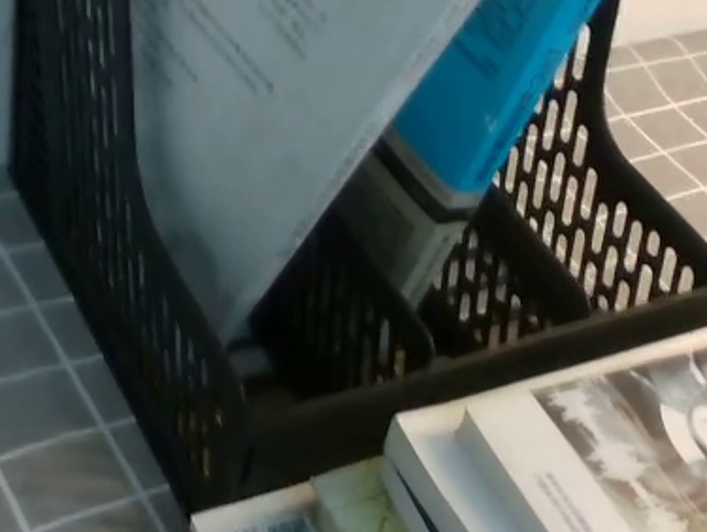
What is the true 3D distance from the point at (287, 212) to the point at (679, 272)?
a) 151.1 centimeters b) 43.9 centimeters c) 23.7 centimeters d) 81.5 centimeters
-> c
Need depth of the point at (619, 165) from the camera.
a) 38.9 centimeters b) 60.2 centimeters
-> b
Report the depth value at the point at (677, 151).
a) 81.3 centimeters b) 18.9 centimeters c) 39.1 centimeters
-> a
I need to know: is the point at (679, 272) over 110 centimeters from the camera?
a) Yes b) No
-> b
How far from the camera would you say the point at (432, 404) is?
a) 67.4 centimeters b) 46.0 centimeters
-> b
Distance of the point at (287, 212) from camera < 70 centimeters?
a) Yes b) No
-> a
